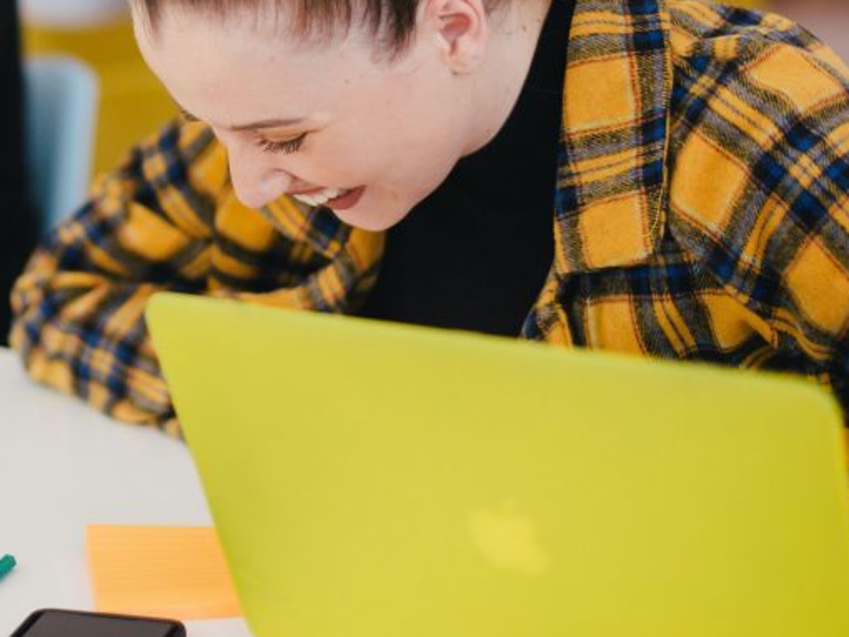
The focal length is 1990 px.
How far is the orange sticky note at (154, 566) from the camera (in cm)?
114.2
